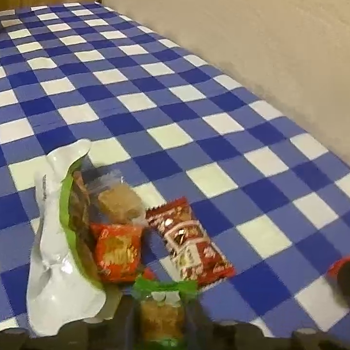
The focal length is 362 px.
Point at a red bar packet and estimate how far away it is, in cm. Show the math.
Pixel: (187, 235)
Opposite edges: (168, 203), (211, 284)
Span in pixels = sqrt((211 - 168)^2 + (284 - 203)^2) = 92 px
Actual span: about 5.2 cm
Depth = focal length * actual span / span in pixels = 362 * 5.2 / 92 = 20.5 cm
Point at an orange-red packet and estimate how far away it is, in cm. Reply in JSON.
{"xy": [117, 251], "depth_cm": 17.5}
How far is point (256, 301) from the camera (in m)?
0.184
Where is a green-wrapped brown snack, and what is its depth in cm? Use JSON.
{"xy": [162, 329], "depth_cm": 13.6}
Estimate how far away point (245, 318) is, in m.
0.176
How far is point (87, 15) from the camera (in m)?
0.459
